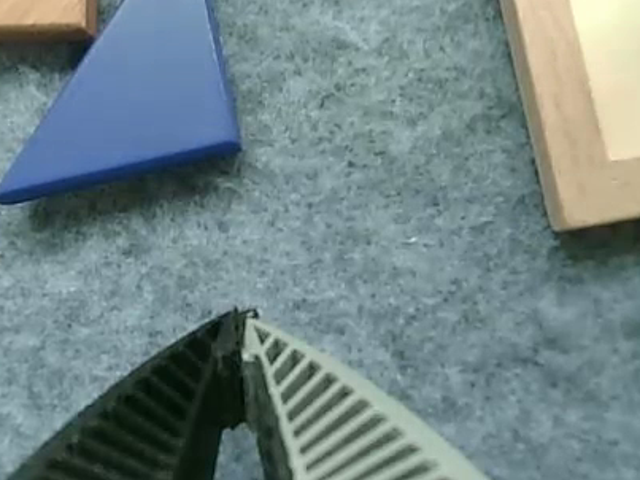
the depth at the spot at pixel x=342, y=294? A rough figure will do. Reply in plain English. The depth is 14 centimetres.
how about the spot at pixel x=323, y=137, is it farther than 8 centimetres from the camera
(Y/N) Y
Say the depth of the spot at pixel x=205, y=201. A rough figure will do. Reply in plain English. It's 14 centimetres away.
How far off is the spot at pixel x=23, y=288 from whoever took this picture? A rough figure will do. Reply in plain English. It's about 14 centimetres away.
What's the length of the vector from the spot at pixel x=323, y=137 to the spot at pixel x=470, y=374? A rough figure will do. Reply in plain English. About 5 centimetres.
